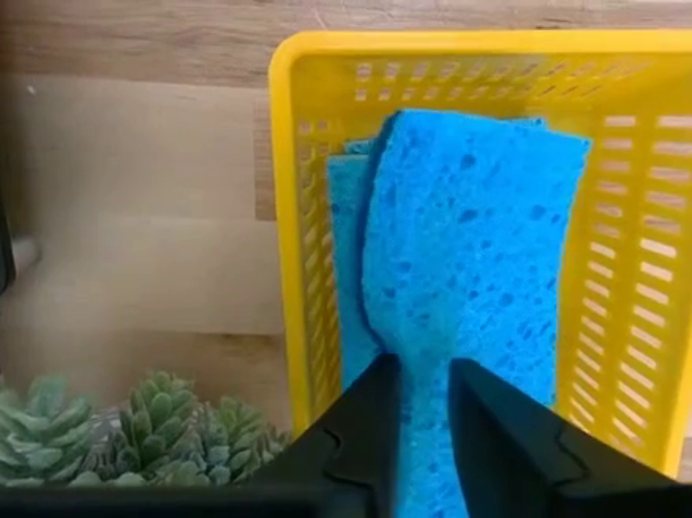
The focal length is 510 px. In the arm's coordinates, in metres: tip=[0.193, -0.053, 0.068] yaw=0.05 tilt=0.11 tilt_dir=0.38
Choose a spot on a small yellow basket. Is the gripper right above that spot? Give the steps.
Small yellow basket: at (507, 49)
Spot straight below the gripper: (386, 272)
Error right in the picture ≈ 0.020 m
Error up in the picture ≈ 0.068 m
Picture right, in the arm's axes = (cos(yaw), sin(yaw)) = (cos(0.05), sin(0.05)) = (0.999, 0.050)
Picture up, in the arm's axes = (-sin(yaw), cos(yaw)) = (-0.050, 0.999)
Move = error right · picture right + error up · picture up = 0.020 · (0.999, 0.050) + 0.068 · (-0.050, 0.999) = (0.017, 0.069) m
New position = tip + move = (0.193, -0.053) + (0.017, 0.069) = (0.210, 0.016) m
Distance to move = √(0.017² + 0.069²) = 0.071 m
Lined up (within 0.02 m)? 0.071 ≥ 0.02, so no
